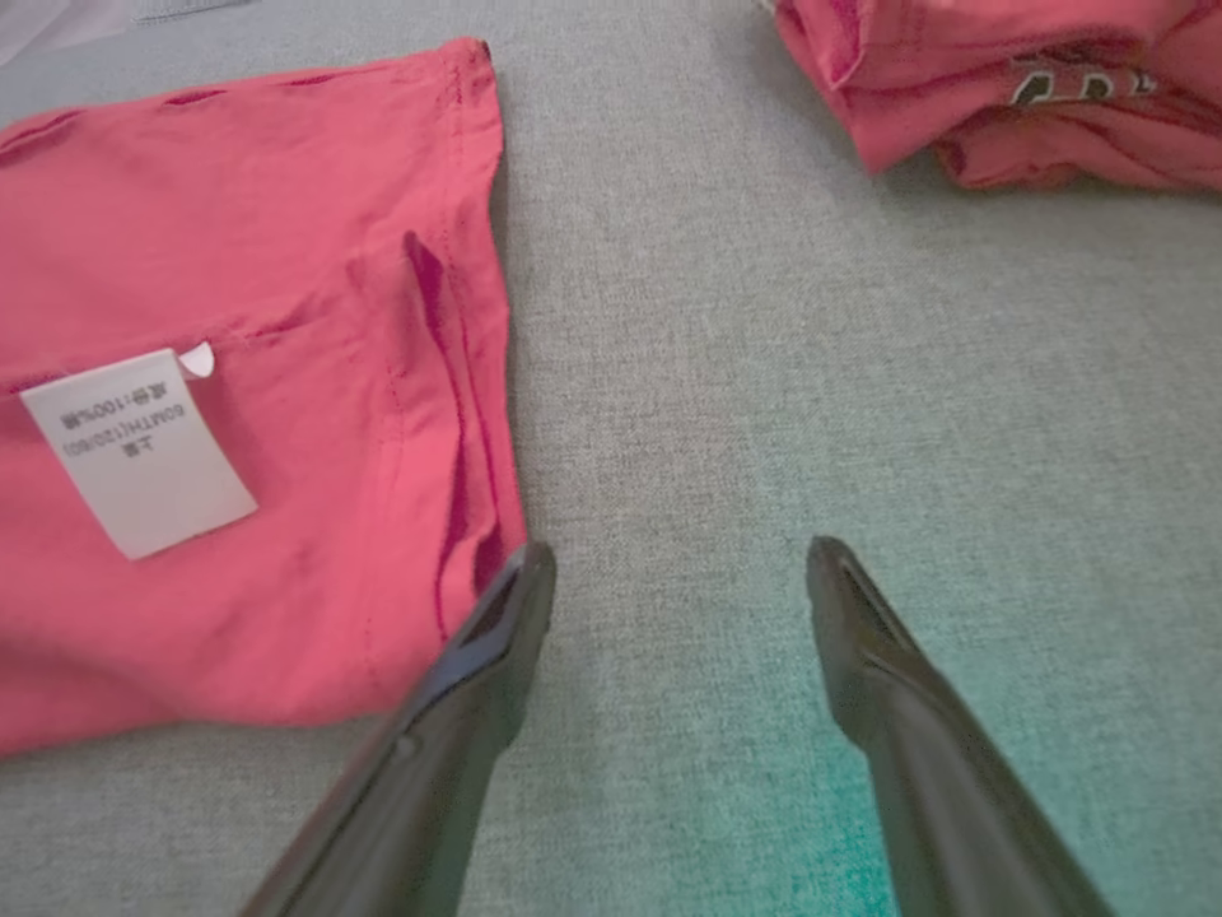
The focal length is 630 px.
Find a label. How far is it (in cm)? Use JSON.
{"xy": [117, 415], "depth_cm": 10.8}
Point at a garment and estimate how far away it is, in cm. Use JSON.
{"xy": [247, 214], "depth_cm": 17.0}
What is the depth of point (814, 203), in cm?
17.0
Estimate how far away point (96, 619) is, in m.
0.109
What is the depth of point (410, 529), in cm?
11.7
